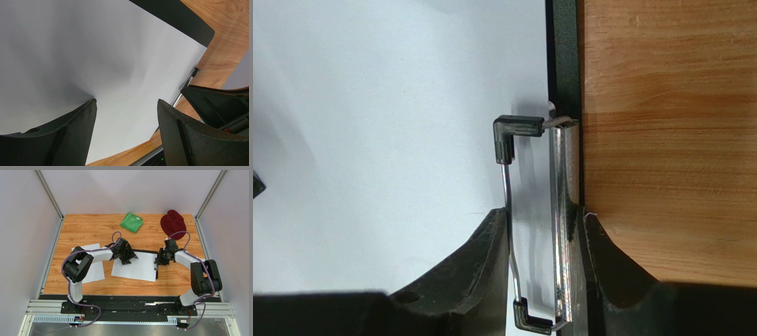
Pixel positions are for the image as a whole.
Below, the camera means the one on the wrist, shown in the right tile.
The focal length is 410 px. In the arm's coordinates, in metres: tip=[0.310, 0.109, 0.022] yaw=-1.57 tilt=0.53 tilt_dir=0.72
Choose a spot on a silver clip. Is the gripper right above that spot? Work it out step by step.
Silver clip: pixel (562, 184)
Where the gripper would land: (540, 214)
Error right in the image ≈ 0.010 m
Error up in the image ≈ 0.017 m
Image right, in the arm's axes = (cos(yaw), sin(yaw)) = (cos(-1.57), sin(-1.57)) = (0.001, -1.000)
Image up, in the arm's axes = (-sin(yaw), cos(yaw)) = (1.000, 0.001)
Move = error right × image right + error up × image up = 0.010 × (0.001, -1.000) + 0.017 × (1.000, 0.001) = (0.017, -0.010) m
Goal = tip + move = (0.310, 0.109) + (0.017, -0.010) = (0.327, 0.099) m
Distance to move = √(0.017² + (-0.010)²) = 0.01972 m
Lined up (within 0.02 m)? 0.01972 < 0.02, so yes
